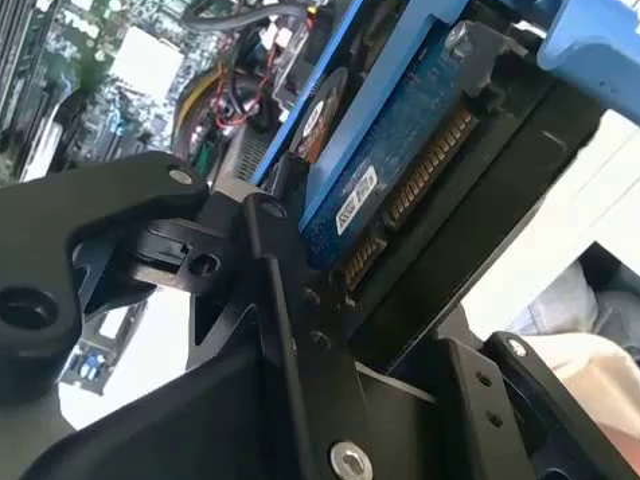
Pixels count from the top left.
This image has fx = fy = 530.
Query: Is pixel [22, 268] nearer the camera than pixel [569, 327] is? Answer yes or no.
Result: Yes
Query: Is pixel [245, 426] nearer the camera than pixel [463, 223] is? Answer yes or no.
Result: Yes
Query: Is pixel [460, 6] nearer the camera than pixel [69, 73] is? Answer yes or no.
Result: Yes
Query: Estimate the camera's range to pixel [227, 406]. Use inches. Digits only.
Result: 2.9
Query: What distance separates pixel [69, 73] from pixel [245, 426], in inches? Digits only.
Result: 17.0
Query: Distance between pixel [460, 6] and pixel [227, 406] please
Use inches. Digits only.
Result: 3.6
